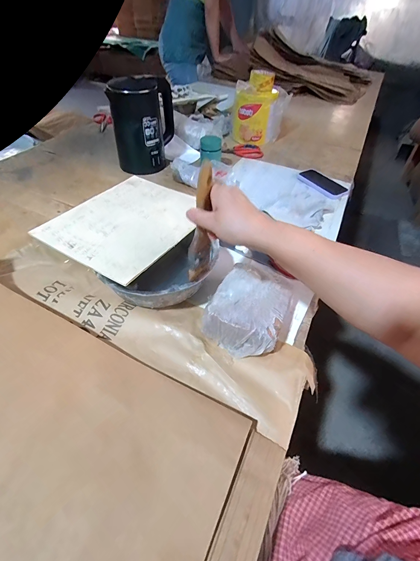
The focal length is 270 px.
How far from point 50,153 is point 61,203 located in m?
0.350

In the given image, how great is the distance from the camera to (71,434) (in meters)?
0.327

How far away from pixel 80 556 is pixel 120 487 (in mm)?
58

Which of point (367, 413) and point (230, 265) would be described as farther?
point (367, 413)

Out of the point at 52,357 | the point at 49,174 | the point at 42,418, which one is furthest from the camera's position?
the point at 49,174

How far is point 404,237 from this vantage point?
6.392ft

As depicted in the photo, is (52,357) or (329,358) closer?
(52,357)

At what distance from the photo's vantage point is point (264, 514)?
0.295 meters

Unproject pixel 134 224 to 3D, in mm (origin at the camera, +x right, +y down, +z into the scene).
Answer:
(-145, -106, 523)

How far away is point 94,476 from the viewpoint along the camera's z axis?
300 mm

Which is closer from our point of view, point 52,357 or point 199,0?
point 52,357

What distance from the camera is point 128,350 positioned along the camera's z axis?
430mm

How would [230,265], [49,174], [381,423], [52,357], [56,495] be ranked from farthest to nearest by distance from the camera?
[381,423] → [49,174] → [230,265] → [52,357] → [56,495]

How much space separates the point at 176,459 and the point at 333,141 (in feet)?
5.205

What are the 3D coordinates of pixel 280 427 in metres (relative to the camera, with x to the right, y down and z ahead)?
(0.094, 0.195, 0.362)

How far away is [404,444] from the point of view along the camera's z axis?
39.05 inches

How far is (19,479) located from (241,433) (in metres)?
0.245

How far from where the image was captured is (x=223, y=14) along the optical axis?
2.000 m

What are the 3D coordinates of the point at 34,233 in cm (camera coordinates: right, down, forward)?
(-31.2, -8.4, 48.6)

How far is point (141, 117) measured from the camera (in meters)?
0.770

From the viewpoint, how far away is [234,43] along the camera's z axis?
7.002 feet

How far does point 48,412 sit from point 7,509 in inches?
3.61

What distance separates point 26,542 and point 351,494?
1.334ft
